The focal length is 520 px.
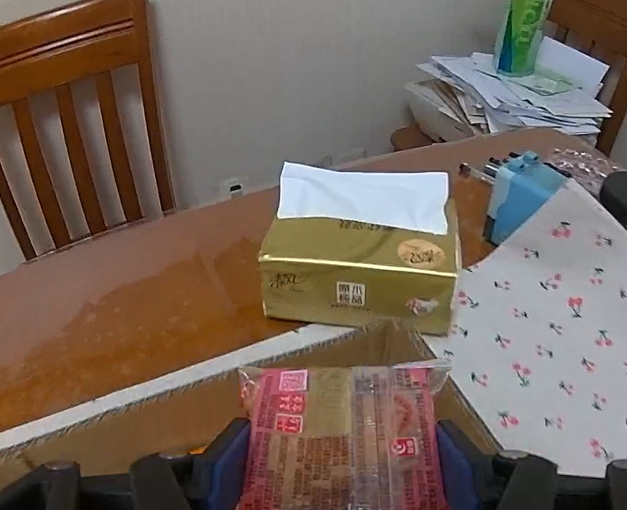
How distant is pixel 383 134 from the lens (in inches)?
52.61

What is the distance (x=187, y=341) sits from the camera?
0.365 m

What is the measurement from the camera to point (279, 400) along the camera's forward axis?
151mm

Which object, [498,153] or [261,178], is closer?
[498,153]

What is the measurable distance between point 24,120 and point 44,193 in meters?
0.156

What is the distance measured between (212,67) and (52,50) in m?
0.346

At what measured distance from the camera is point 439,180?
395 millimetres

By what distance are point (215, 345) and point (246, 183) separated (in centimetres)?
91.9

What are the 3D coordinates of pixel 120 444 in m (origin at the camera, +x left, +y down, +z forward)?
(0.100, 0.094, 0.242)

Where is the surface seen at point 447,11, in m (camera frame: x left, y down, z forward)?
(-0.324, -0.618, 1.185)

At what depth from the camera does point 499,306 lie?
0.378 meters

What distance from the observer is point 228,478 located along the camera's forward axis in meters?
0.112

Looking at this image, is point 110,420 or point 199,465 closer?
point 199,465

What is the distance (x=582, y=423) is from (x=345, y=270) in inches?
7.32

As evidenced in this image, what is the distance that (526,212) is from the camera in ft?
1.281

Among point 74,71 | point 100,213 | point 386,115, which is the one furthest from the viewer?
point 386,115

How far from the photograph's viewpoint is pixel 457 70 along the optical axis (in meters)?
1.051
